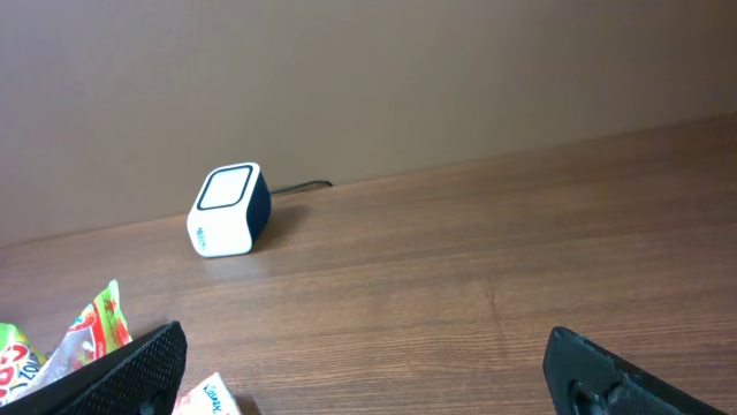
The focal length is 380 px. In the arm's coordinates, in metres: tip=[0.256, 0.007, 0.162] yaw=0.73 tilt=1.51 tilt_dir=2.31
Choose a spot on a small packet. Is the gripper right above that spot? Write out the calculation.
Small packet: pixel (21, 362)
Going straight down, the gripper lands: below the picture
Gap right in the picture: about -0.336 m
Gap up in the picture: about 0.155 m
Picture right, in the arm's axes = (cos(yaw), sin(yaw)) = (cos(0.73), sin(0.73)) = (0.745, 0.667)
Picture up, in the arm's axes = (-sin(yaw), cos(yaw)) = (-0.667, 0.745)
Move = gap right * picture right + gap up * picture up = -0.336 * (0.745, 0.667) + 0.155 * (-0.667, 0.745) = (-0.354, -0.109) m
Target = tip + move = (0.256, 0.007) + (-0.354, -0.109) = (-0.098, -0.102) m
Distance to move = sqrt((-0.354)^2 + (-0.109)^2) = 0.370 m
Lined up (within 0.02 m)? 0.370 >= 0.02, so no
